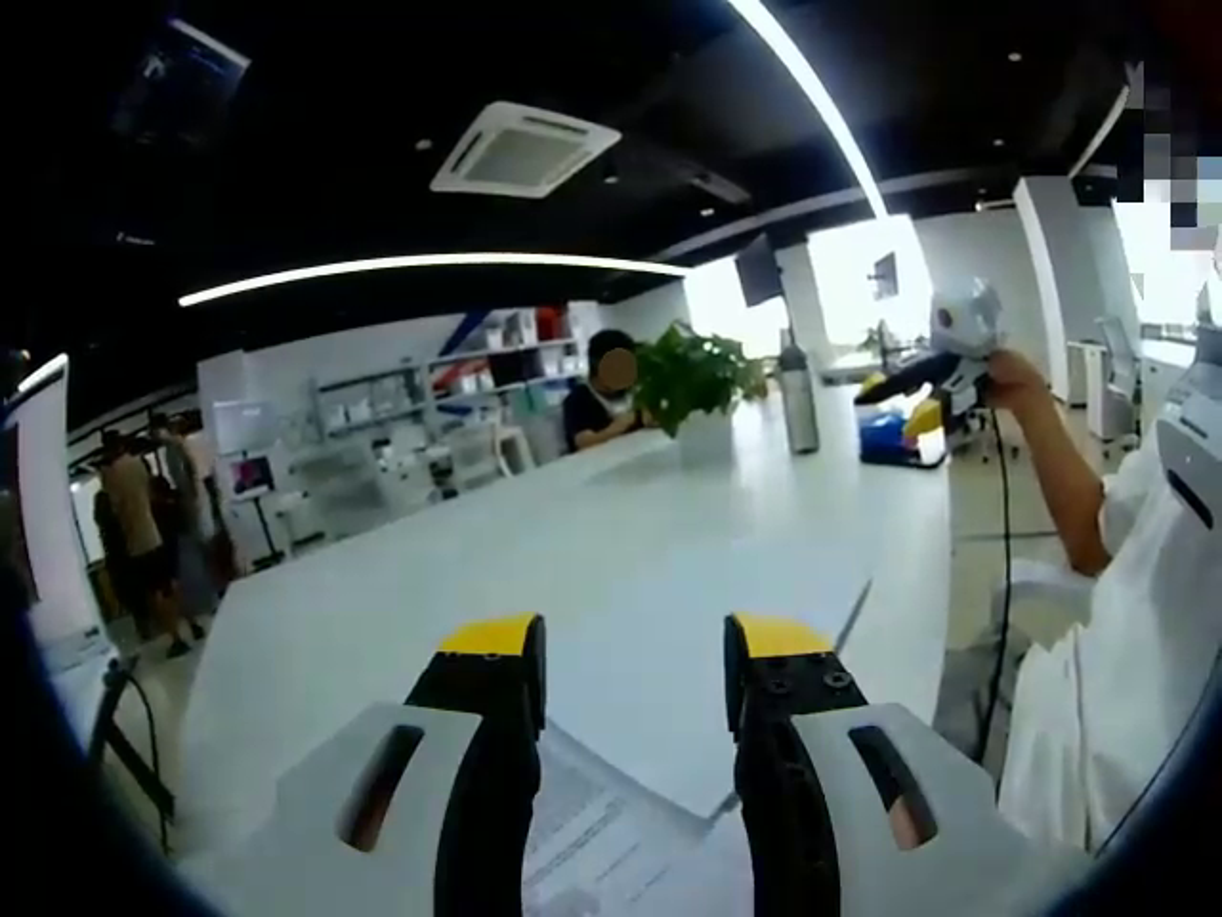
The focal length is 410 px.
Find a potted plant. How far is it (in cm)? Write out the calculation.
Location: (694, 377)
Edge pixels: (666, 431), (721, 337)
Apparent size = √((721 − 666)² + (431 − 337)²) = 109 px
True size ≈ 25.4 cm
Depth = focal length × true size ÷ apparent size = 410 × 25.4 ÷ 109 = 95.5 cm
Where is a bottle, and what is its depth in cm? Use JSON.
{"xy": [795, 373], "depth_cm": 81.7}
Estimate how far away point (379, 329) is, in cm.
436.0
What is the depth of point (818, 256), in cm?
457.1
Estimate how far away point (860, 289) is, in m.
4.315
